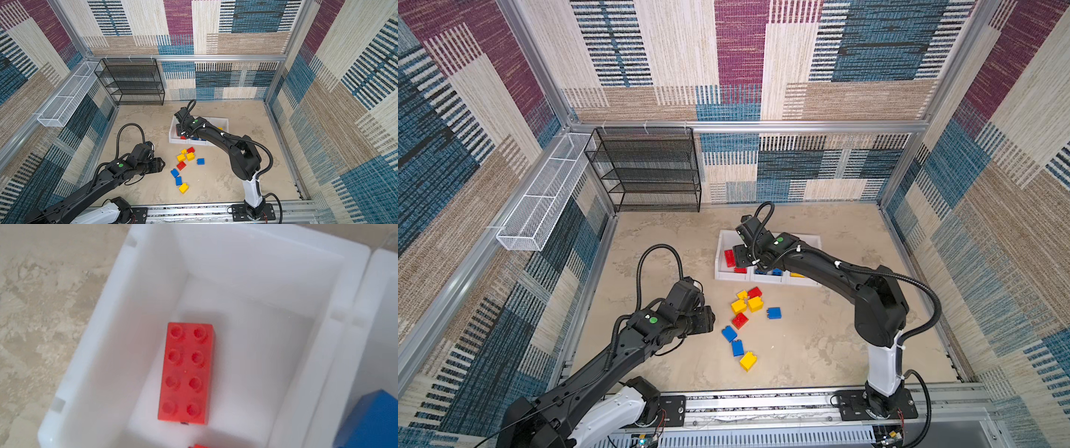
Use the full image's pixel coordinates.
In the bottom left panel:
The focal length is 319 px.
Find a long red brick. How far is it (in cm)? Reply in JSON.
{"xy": [185, 373], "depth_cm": 21.2}
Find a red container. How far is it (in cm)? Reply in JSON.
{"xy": [97, 376], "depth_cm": 17.2}
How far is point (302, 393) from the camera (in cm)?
14.5
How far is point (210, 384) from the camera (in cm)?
21.4
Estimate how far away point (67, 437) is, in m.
0.17
